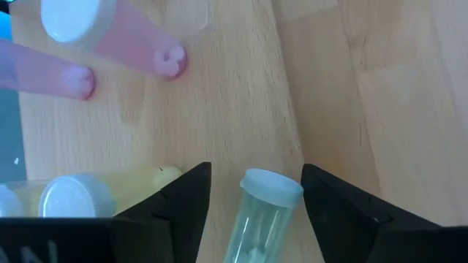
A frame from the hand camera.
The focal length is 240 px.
- Keeping the yellowish bottle near 80,193 fixed, does the gripper need to slide rightward to come in line with it?
Options: Yes | No
- No
- Taking the green bottle near 256,218 as reference, does the yellowish bottle near 80,193 lie to the right or left of it in the picture?
Options: left | right
- left
